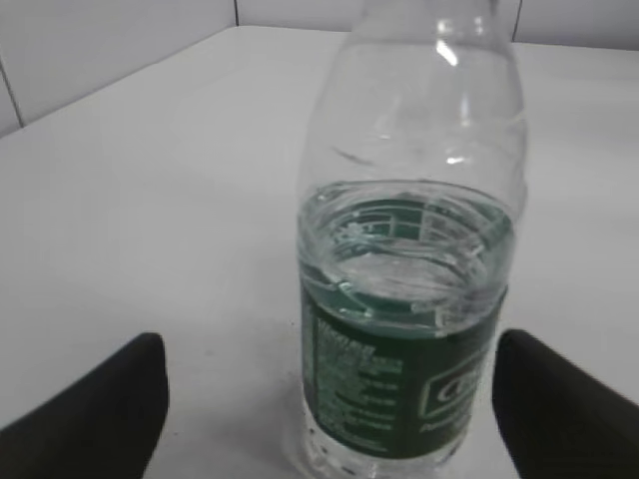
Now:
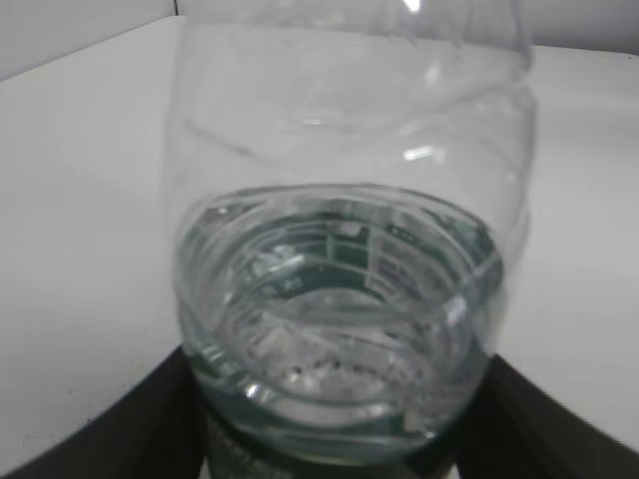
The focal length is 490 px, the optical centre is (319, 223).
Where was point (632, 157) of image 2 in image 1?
out of view
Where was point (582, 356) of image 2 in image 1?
[596, 321]
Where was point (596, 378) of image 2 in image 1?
[606, 338]
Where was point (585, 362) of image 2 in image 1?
[598, 325]
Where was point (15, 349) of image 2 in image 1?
[145, 304]
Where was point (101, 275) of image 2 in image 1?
[201, 252]
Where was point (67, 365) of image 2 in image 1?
[185, 316]
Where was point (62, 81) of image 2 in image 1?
[147, 91]
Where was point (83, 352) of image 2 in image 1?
[196, 307]
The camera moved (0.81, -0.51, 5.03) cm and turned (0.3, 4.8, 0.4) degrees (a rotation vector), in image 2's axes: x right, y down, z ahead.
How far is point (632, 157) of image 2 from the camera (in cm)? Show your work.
In image 1: out of view, so can't triangulate
Depth ≈ 33.6 cm
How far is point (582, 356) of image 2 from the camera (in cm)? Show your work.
In image 1: (596, 321)
Lens distortion: small
With the camera's turn undone = (596, 321) rotated by (-0.3, -4.8, -0.4) degrees = (545, 318)
Disparity in y = 318 - 356 = -38 px
Pixels from centre = 318 - 223 = 95 px
Depth = (focal length × move down - pixels from centre × move ahead) / disparity = (490 × (-0.51) - 95 × 5.03) / (-38) = (-249.9 - 477.85) / (-38) = -727.75 / (-38) = 19.2 cm
